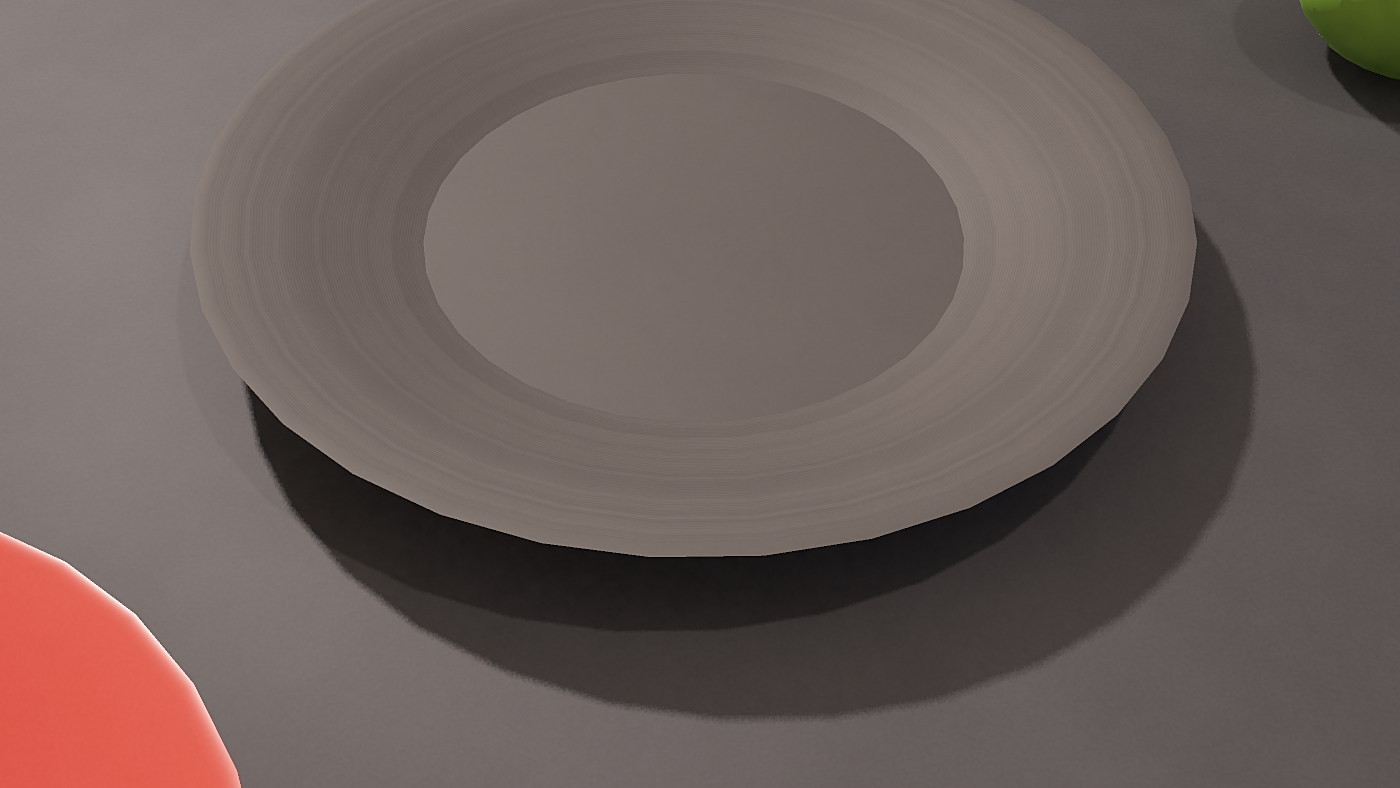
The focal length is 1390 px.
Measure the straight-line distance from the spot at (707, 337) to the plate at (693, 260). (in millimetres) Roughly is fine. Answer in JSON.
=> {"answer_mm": 24}
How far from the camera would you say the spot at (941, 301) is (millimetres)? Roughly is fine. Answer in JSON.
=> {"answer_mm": 286}
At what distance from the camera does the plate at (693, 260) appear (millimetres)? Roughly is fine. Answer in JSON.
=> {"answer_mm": 294}
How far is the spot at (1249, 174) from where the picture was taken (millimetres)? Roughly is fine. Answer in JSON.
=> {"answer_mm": 323}
